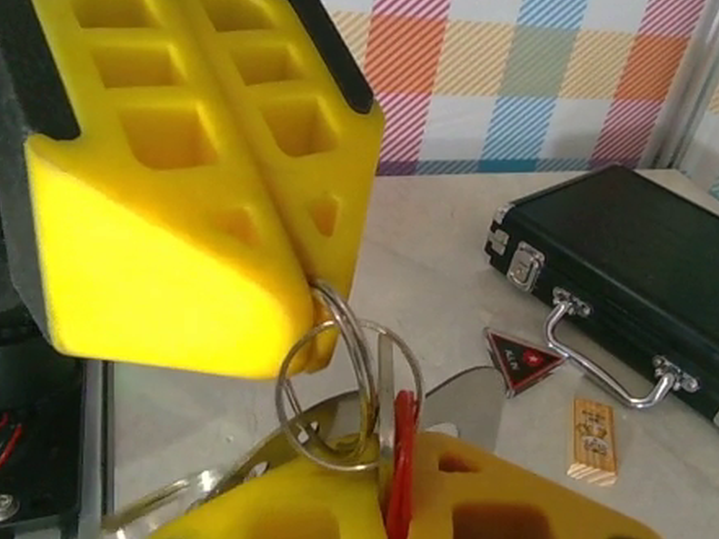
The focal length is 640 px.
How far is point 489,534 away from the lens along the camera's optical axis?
7.4 cm

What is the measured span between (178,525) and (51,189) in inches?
1.56

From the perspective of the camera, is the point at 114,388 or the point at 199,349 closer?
the point at 199,349

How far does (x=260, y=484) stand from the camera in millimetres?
78

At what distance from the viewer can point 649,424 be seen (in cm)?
46.0

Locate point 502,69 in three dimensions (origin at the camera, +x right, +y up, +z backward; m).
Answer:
(0.170, 0.237, -0.739)

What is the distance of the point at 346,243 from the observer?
0.276 feet

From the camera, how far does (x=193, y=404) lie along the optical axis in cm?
42.5

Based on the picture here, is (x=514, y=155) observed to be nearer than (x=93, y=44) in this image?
No

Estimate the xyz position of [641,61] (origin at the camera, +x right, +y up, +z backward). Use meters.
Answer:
(0.363, 0.268, -0.792)

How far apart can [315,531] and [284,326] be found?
2.3cm

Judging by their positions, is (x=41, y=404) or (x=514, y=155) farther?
(x=514, y=155)

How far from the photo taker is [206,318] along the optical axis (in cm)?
7.9

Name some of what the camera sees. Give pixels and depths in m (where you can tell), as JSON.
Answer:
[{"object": "silver keyring", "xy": [335, 376]}, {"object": "key", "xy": [401, 443], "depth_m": 0.078}]

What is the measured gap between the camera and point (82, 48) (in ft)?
0.267

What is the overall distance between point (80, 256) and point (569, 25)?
30.18 inches

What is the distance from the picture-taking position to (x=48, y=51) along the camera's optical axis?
0.080 metres

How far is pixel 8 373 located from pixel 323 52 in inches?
13.02
